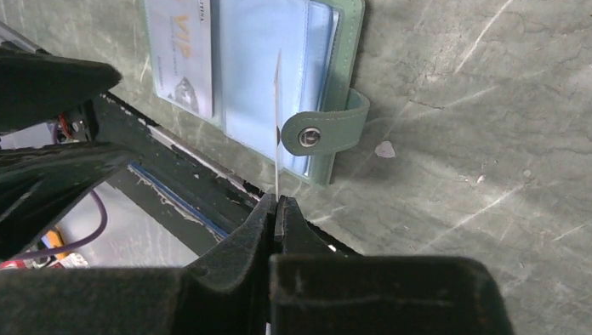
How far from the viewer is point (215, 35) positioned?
0.661ft

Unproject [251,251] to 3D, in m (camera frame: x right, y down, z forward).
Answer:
(-0.011, 0.020, 0.088)

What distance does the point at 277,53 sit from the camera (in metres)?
0.180

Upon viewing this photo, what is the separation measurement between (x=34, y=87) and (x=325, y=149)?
5.91 inches

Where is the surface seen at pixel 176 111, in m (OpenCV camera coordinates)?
(-0.091, -0.043, 0.280)

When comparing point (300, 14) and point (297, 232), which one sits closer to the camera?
point (297, 232)

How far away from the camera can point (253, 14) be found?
7.04 inches

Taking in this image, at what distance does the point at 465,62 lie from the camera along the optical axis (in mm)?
137

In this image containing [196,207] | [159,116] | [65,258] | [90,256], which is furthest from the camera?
[65,258]

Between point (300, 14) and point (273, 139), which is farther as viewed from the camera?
point (273, 139)

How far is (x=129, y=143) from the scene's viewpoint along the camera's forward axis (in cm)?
35.5

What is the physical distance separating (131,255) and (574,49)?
51.9 cm

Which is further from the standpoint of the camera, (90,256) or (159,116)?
(90,256)

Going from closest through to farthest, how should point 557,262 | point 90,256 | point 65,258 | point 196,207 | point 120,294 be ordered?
point 120,294 → point 557,262 → point 196,207 → point 90,256 → point 65,258

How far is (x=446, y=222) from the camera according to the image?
172 mm

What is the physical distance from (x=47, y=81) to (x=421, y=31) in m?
0.180

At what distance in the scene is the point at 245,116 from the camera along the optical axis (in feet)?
0.709

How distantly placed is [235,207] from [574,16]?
0.231 m

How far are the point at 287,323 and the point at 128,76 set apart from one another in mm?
320

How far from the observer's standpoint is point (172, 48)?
22.9 cm

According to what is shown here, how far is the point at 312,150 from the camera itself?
156mm

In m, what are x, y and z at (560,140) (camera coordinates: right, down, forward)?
(0.093, -0.009, 0.129)

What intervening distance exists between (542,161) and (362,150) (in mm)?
76
